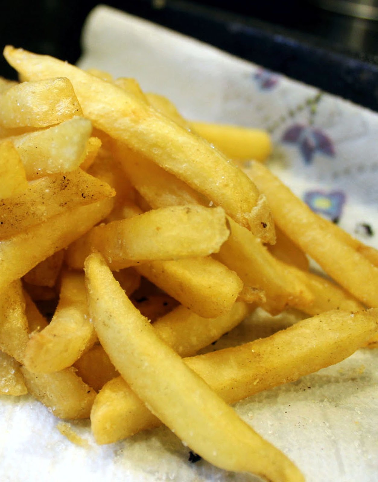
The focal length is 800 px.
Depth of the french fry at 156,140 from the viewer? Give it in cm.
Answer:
21.1
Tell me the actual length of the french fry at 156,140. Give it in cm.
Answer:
8.5
